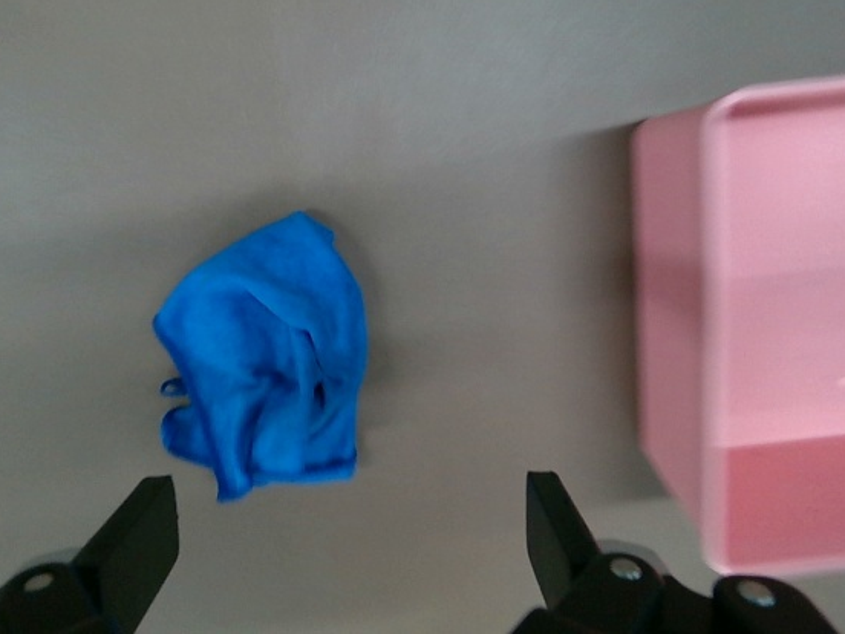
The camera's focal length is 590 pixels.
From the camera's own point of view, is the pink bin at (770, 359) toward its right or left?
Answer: right
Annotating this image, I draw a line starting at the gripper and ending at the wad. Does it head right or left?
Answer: left
